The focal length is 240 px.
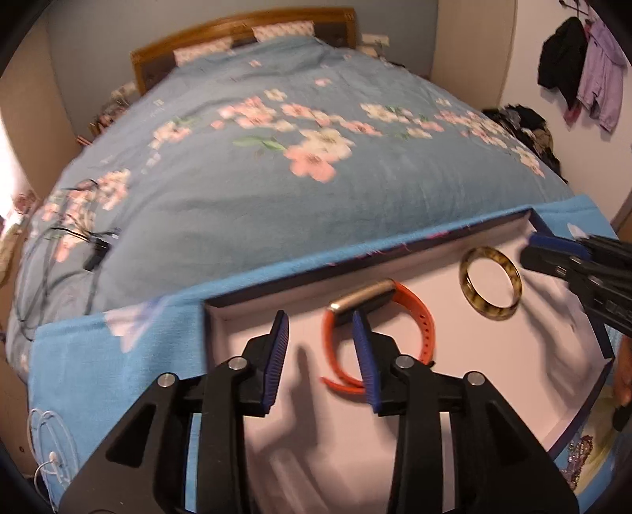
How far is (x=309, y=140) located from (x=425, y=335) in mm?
348

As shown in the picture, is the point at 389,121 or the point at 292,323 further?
the point at 389,121

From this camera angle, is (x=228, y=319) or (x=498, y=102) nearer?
(x=228, y=319)

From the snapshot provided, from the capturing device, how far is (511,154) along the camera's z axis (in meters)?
0.466

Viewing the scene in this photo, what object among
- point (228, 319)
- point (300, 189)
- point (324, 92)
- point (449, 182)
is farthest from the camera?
point (324, 92)

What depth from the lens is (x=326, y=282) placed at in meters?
0.148

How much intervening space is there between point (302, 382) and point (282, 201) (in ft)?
0.762

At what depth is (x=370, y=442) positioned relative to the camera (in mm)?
107

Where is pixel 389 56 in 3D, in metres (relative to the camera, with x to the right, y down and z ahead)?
(0.634, -1.782, 1.573)

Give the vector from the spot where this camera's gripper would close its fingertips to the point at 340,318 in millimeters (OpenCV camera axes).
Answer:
(13, 1, 6)

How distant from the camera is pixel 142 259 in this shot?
261mm

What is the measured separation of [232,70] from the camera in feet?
2.904

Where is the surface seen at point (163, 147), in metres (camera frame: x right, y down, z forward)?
(-0.341, -0.235, 0.416)

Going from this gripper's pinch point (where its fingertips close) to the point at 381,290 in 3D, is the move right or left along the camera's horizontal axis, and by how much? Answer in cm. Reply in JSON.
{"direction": "right", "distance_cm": 3.7}

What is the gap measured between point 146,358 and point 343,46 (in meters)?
2.138

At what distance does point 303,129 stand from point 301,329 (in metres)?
0.374

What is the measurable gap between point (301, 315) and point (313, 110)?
1.822ft

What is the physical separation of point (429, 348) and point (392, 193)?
25.4cm

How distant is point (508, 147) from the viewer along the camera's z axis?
0.493 metres

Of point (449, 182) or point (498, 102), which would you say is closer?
point (449, 182)

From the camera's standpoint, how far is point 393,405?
62mm

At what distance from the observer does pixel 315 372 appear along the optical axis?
0.134 m

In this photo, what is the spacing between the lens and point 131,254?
0.268 meters

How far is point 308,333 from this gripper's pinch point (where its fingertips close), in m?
0.024

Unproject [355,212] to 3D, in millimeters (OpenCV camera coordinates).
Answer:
(49, -55, 316)

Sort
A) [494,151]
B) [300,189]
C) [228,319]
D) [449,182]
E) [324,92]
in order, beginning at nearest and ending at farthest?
[228,319], [300,189], [449,182], [494,151], [324,92]

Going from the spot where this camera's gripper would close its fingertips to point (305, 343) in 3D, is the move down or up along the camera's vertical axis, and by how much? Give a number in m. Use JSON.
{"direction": "down", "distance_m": 0.020}
